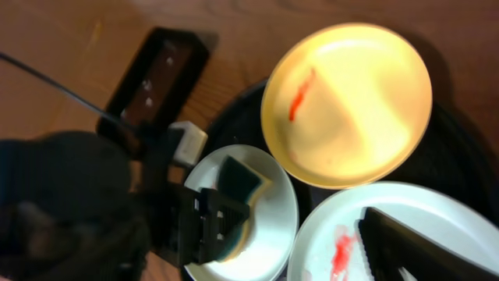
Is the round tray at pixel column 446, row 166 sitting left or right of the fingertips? right
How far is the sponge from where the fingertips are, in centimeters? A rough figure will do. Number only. 22
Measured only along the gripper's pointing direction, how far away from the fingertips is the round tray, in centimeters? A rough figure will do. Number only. 13
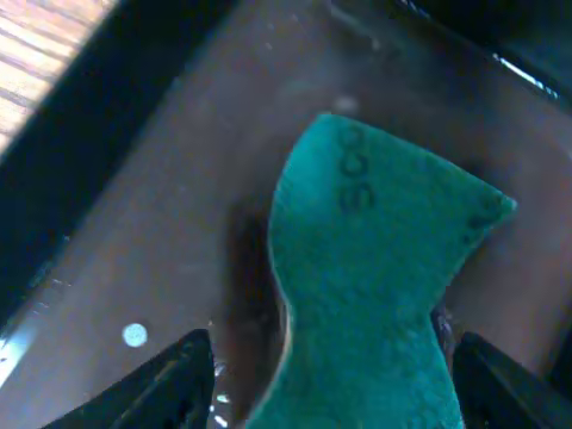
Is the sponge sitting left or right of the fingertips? right
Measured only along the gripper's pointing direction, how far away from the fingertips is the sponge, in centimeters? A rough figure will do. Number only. 3
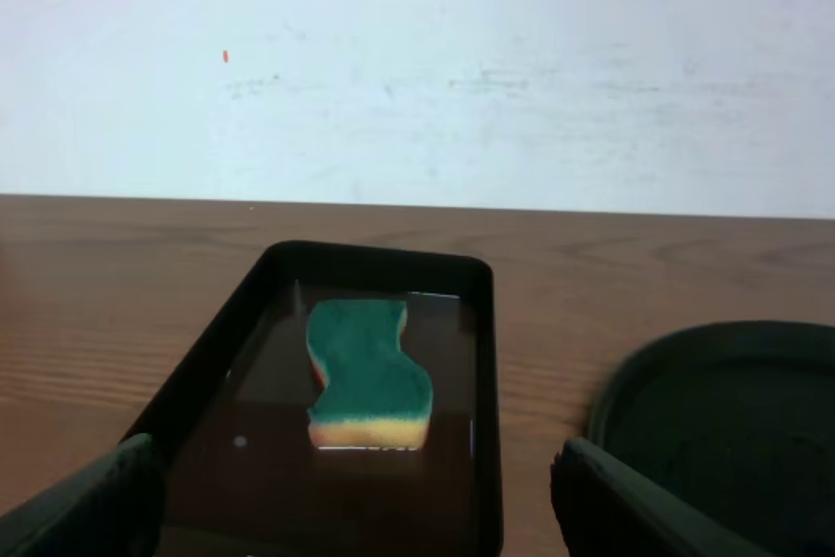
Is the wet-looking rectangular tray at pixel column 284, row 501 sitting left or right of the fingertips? left
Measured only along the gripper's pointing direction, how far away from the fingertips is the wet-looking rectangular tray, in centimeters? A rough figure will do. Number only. 12
